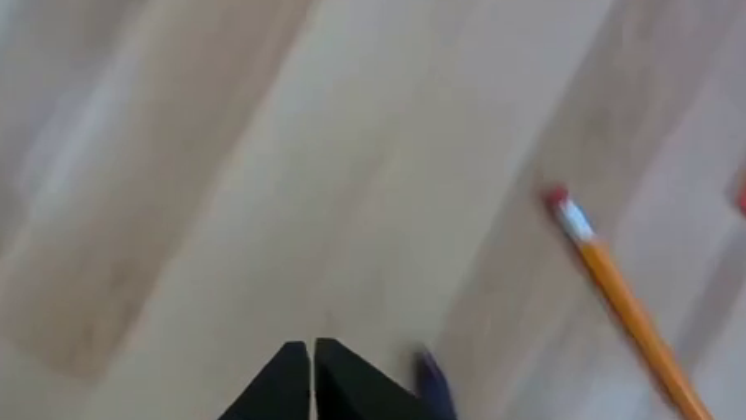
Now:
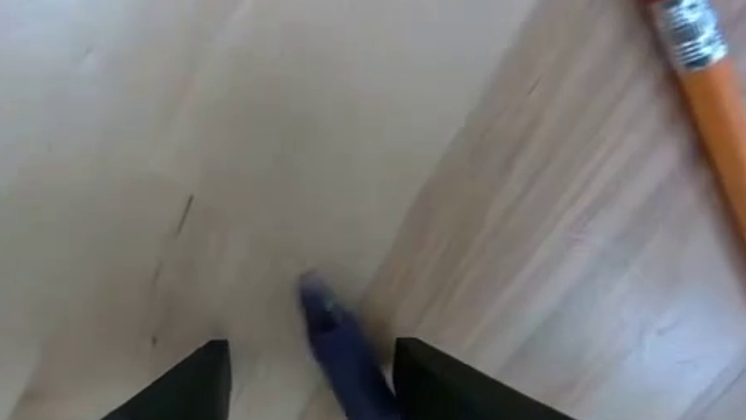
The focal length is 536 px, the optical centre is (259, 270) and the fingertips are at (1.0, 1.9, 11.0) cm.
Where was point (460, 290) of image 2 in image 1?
[474, 369]
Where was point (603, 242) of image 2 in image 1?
[550, 339]
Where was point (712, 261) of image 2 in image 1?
[613, 343]
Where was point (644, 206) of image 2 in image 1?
[570, 315]
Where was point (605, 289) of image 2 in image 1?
[556, 365]
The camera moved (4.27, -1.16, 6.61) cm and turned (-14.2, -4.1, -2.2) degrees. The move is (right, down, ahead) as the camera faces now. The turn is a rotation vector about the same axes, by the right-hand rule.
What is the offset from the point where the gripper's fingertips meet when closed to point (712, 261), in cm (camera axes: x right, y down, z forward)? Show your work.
Same point in image 1: (613, 343)
Lens distortion: small
Corrected for the turn = (613, 343) rotated by (14.2, 4.1, 2.2) degrees = (668, 225)
Disparity in x = 668 − 712 = -44 px
Pixels from centre = 668 − 259 = 409 px
Depth = (focal length × move right − pixels from centre × move ahead) / disparity = (536 × 4.27 − 409 × 6.61) / (-44) = (2288.72 − 2703.49) / (-44) = -414.77 / (-44) = 9.4 cm
Right of the camera = (x − centre x) × depth / focal length = (712 − 259) × 9.4 / 536 = 7.9 cm
Down from the camera = (y − centre y) × depth / focal length = (261 − 270) × 9.4 / 536 = -0.2 cm
Offset = (right, down, depth) − fingertips = (7.9, -0.2, 9.4) − (1.0, 1.9, 11.0) = (6.9, -2.1, -1.6) cm
Would closing now pinch that exact spot? no
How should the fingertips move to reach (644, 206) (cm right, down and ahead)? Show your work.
Same point in image 1: (570, 315)
Lens distortion: small, but the shift is too small to rely on once the turn is undone
Depth ≈ 9.6 cm
Right of the camera = (x − centre x) × depth / focal length = (644 − 259) × 9.6 / 536 = 6.9 cm
Down from the camera = (y − centre y) × depth / focal length = (206 − 270) × 9.6 / 536 = -1.1 cm
Offset = (right, down, depth) − fingertips = (6.9, -1.1, 9.6) − (1.0, 1.9, 11.0) = (5.9, -3.0, -1.4) cm
Would closing now pinch that exact spot? no
